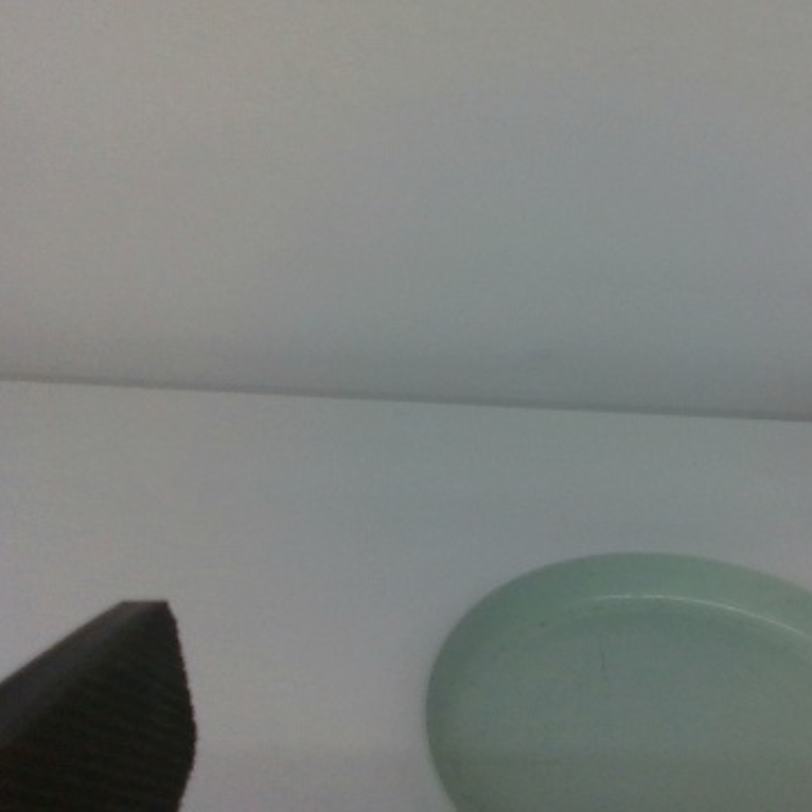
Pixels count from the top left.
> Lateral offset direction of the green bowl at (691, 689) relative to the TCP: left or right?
From what I can see, right.
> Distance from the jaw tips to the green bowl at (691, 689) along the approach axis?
Close to 0.215 metres.
